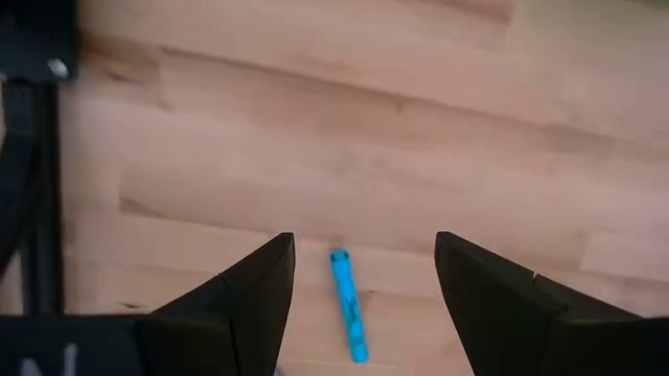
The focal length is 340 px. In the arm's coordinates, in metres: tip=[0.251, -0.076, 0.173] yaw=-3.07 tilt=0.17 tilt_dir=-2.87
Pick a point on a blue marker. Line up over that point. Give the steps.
Blue marker: pixel (340, 261)
Going straight down, the gripper lands at: (311, 144)
Error right in the image ≈ 0.021 m
Error up in the image ≈ -0.107 m
Image right, in the arm's axes = (cos(yaw), sin(yaw)) = (cos(-3.07), sin(-3.07)) = (-0.997, -0.072)
Image up, in the arm's axes = (-sin(yaw), cos(yaw)) = (0.072, -0.997)
Move = error right * image right + error up * image up = 0.021 * (-0.997, -0.072) + (-0.107) * (0.072, -0.997) = (-0.029, 0.105) m
Target = tip + move = (0.251, -0.076) + (-0.029, 0.105) = (0.222, 0.029) m
Distance to move = sqrt((-0.029)^2 + 0.105^2) = 0.109 m
Lined up before moving (within 0.02 m)? 0.109 >= 0.02, so no
